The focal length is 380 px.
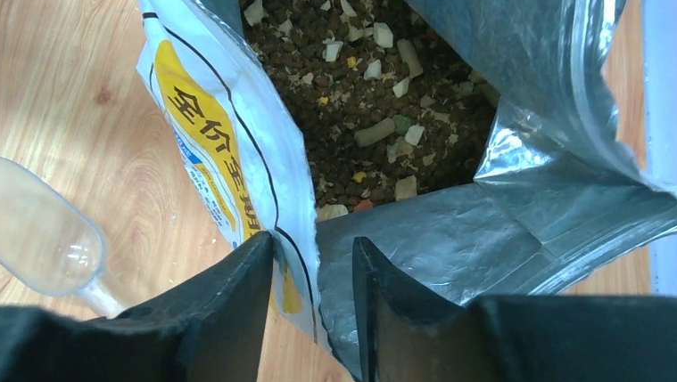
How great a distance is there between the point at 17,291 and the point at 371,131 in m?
0.30

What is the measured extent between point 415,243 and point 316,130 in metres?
0.11

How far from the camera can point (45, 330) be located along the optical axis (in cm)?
3.6

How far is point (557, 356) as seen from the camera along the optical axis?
0.03 m

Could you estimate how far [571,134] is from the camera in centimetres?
15.4

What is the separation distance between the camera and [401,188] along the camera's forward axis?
24.9 cm

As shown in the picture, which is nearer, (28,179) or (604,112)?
(604,112)

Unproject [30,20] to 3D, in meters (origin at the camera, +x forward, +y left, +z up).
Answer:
(0.332, 0.275, 0.152)

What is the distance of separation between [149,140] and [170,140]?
18 millimetres

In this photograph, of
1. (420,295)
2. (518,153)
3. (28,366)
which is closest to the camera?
(28,366)

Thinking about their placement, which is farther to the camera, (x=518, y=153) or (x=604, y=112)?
(x=518, y=153)

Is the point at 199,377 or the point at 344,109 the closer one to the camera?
the point at 199,377

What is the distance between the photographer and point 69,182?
31.2 centimetres

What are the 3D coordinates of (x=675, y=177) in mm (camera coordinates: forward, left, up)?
(451, -390, 15)

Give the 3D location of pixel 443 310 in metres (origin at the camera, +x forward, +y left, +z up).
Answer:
(0.076, -0.021, -0.024)

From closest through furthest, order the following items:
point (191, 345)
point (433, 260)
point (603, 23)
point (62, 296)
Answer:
1. point (191, 345)
2. point (603, 23)
3. point (433, 260)
4. point (62, 296)

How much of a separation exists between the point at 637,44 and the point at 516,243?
0.51 m

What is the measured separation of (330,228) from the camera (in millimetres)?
198

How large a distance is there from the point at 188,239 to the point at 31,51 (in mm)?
217

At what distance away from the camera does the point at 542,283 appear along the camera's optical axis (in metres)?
0.14

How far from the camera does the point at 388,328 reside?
0.06 meters

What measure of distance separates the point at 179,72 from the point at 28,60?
0.30 meters

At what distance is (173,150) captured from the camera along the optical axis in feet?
1.11
